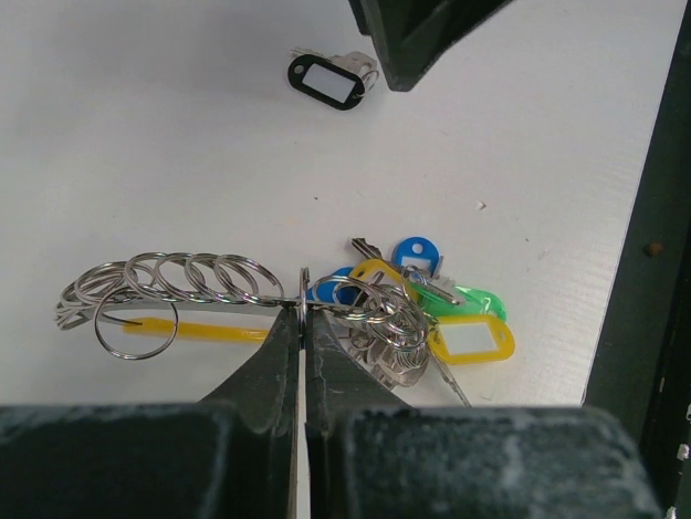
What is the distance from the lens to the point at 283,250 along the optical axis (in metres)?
0.249

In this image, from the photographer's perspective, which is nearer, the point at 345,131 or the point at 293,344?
the point at 293,344

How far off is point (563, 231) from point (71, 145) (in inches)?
11.07

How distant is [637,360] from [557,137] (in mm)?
119

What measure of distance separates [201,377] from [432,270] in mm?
129

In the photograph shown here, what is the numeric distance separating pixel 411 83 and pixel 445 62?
0.071 meters

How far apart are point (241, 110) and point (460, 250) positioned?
14.8 cm

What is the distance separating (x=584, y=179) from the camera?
253mm

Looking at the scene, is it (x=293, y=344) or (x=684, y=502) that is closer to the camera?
(x=293, y=344)

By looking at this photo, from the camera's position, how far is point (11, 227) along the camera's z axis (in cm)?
26.1

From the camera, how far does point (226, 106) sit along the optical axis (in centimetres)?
27.8

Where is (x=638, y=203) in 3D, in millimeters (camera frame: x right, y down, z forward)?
(155, -30, 264)

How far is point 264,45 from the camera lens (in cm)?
29.0

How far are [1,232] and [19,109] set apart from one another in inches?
3.32

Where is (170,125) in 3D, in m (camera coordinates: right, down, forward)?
(-0.104, -0.079, 0.276)

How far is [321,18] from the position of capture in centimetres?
29.4

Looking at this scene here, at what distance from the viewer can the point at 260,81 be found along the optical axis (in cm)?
28.2

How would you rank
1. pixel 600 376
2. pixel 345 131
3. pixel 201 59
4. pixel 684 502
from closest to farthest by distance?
pixel 684 502, pixel 600 376, pixel 345 131, pixel 201 59

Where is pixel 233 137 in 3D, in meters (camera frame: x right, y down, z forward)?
(-0.065, -0.070, 0.271)

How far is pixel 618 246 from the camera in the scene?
242 millimetres

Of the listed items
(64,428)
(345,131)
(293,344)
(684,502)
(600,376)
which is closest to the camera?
(64,428)

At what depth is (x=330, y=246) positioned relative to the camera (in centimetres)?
24.9

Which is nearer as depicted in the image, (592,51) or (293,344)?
(293,344)
